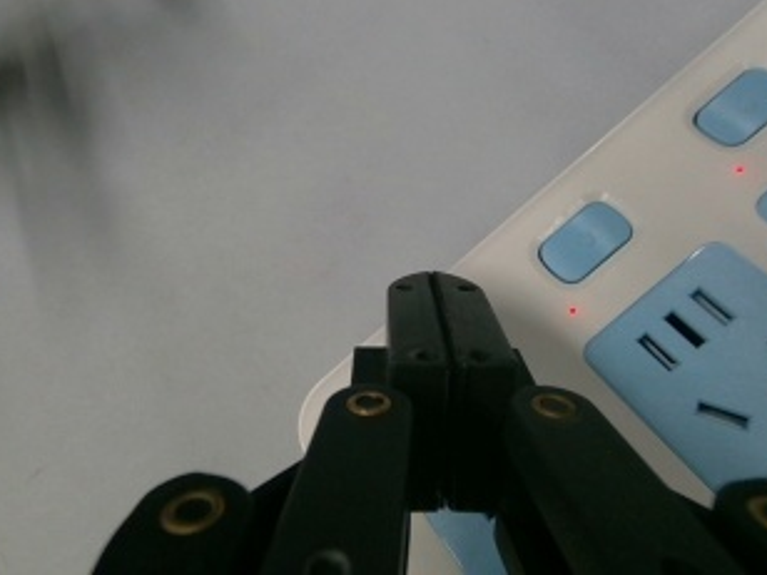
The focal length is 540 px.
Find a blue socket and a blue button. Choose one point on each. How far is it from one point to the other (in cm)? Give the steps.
Blue socket: at (735, 347), depth ≈ 9.5 cm
Blue button: at (583, 240), depth ≈ 11.1 cm
Difference across the image ≈ 2.9 cm
Depth difference = 11.1 - 9.5 = 1.6 cm
Distance = sqrt(difference across the image^2 + depth difference^2) = sqrt(2.9^2 + 1.6^2) = 3.3 cm
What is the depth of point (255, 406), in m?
0.160
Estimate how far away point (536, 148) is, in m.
0.155
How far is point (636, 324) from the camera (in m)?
0.102
